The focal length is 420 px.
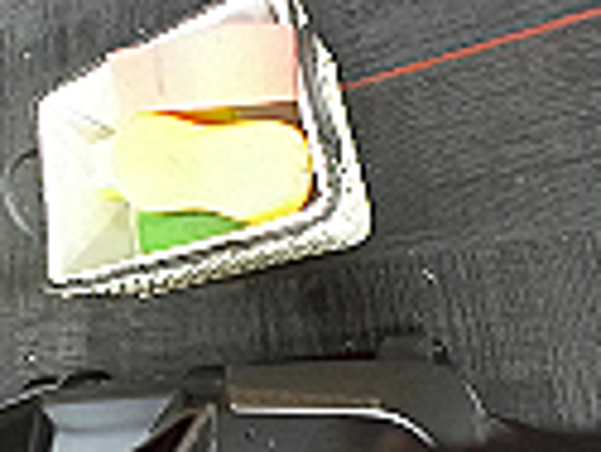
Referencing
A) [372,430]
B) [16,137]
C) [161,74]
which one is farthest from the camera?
[16,137]

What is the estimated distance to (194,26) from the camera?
0.486 meters

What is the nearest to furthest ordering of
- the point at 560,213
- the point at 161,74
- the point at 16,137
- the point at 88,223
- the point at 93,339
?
1. the point at 161,74
2. the point at 560,213
3. the point at 88,223
4. the point at 93,339
5. the point at 16,137

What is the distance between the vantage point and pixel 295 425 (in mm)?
291

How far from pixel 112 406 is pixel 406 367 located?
0.918ft

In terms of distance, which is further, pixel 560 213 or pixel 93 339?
pixel 93 339

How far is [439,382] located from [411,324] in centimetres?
18.4

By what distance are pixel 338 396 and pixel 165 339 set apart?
1.345ft

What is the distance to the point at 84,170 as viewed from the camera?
585 millimetres

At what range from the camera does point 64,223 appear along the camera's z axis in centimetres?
53.4

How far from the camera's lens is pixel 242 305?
1.975ft

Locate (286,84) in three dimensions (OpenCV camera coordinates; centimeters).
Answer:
(-1.3, -12.6, 37.3)

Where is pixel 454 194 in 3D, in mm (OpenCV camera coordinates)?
(188, -38, 530)

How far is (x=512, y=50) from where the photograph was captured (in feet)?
1.739

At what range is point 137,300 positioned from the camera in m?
0.662

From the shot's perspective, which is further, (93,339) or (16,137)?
(16,137)

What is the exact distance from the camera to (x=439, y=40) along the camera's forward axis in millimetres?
560

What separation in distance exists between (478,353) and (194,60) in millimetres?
438

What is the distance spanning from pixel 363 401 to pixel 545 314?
11.72 inches

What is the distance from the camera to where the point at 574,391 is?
46.5 centimetres

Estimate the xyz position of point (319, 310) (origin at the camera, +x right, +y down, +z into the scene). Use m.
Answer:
(0.025, 0.113, 0.565)

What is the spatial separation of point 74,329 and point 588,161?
0.781m

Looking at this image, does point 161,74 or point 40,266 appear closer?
point 161,74
